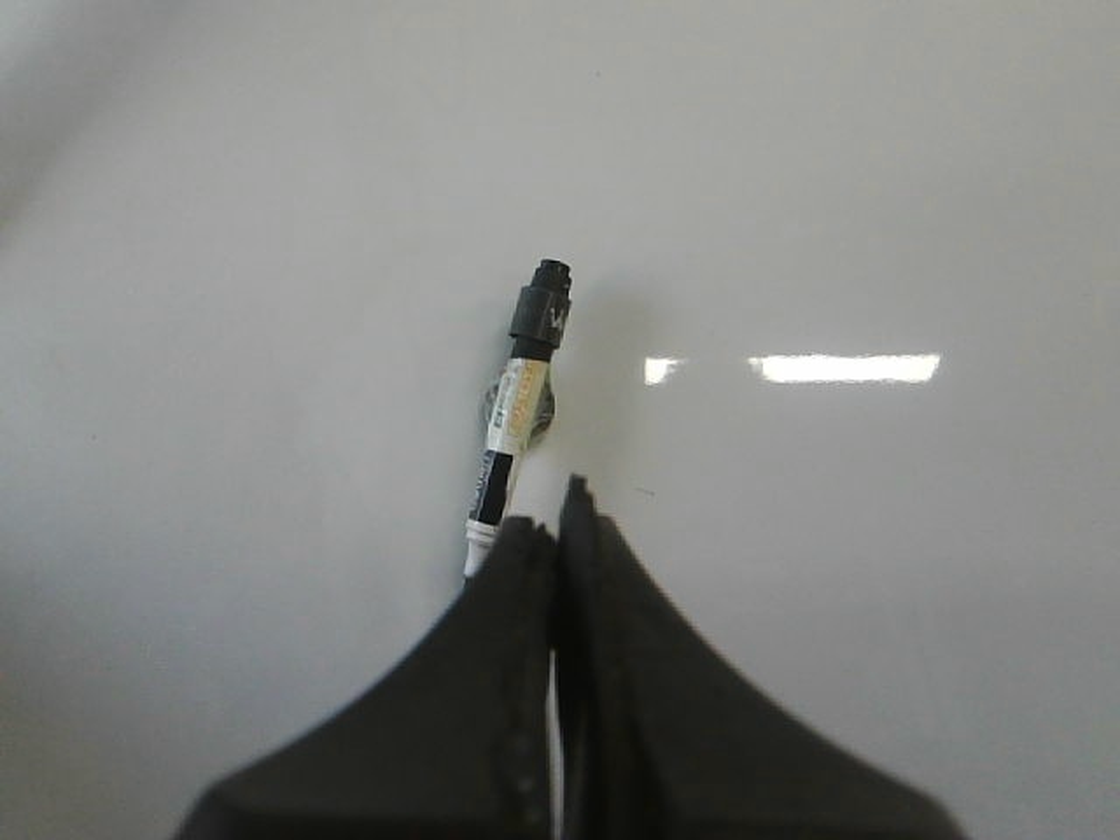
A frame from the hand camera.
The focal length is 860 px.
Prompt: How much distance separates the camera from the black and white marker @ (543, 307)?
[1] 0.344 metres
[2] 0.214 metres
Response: [1]

